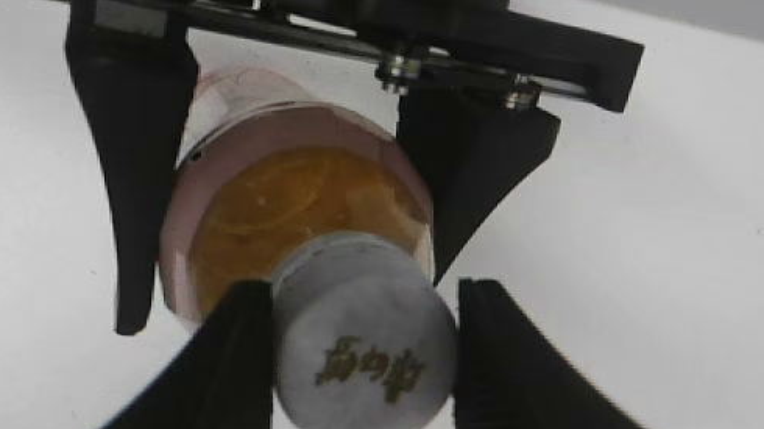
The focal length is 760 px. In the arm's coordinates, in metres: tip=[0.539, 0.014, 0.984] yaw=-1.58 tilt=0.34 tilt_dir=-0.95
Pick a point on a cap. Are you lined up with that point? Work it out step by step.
Cap: pixel (367, 365)
Where the gripper would land: (367, 342)
Gap right in the picture: about -0.003 m
Gap up in the picture: about 0.001 m
Picture right, in the arm's axes = (cos(yaw), sin(yaw)) = (cos(-1.58), sin(-1.58)) = (-0.009, -1.000)
Picture up, in the arm's axes = (-sin(yaw), cos(yaw)) = (1.000, -0.009)
Move = gap right * picture right + gap up * picture up = -0.003 * (-0.009, -1.000) + 0.001 * (1.000, -0.009) = (0.001, 0.003) m
Target = tip + move = (0.539, 0.014) + (0.001, 0.003) = (0.540, 0.017) m
Length of the move = sqrt(0.001^2 + 0.003^2) = 0.003 m
Lined up (within 0.02 m)? 0.003 < 0.02, so yes
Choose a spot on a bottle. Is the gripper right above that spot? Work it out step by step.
Bottle: pixel (281, 209)
Where the gripper would land: (367, 342)
Gap right in the picture: about -0.007 m
Gap up in the picture: about 0.014 m
Picture right, in the arm's axes = (cos(yaw), sin(yaw)) = (cos(-1.58), sin(-1.58)) = (-0.009, -1.000)
Picture up, in the arm's axes = (-sin(yaw), cos(yaw)) = (1.000, -0.009)
Move = gap right * picture right + gap up * picture up = -0.007 * (-0.009, -1.000) + 0.014 * (1.000, -0.009) = (0.014, 0.007) m
Target = tip + move = (0.539, 0.014) + (0.014, 0.007) = (0.553, 0.021) m
Length of the move = sqrt(0.014^2 + 0.007^2) = 0.016 m
Lined up (within 0.02 m)? 0.016 < 0.02, so yes
